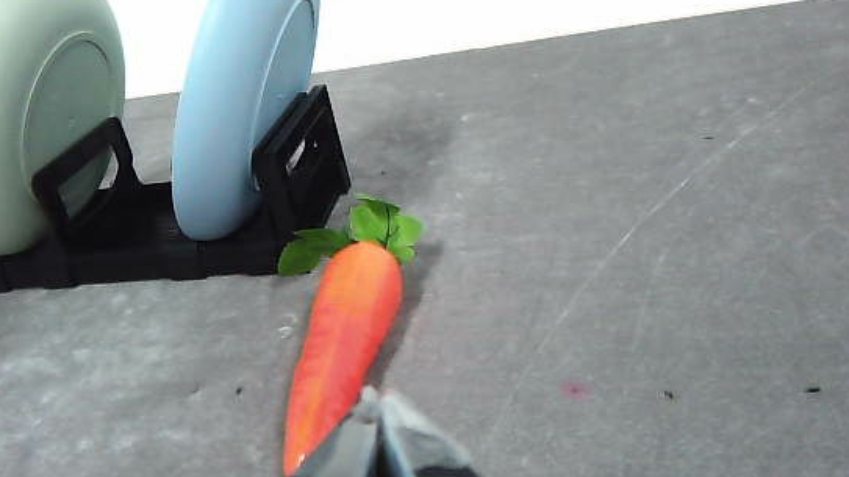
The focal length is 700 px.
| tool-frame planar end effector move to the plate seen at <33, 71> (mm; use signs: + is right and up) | [-195, 36] |
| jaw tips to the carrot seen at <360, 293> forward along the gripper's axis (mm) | 197 |
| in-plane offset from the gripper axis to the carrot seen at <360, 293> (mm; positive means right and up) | [-10, -57] |
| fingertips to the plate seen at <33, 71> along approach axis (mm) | 298 |
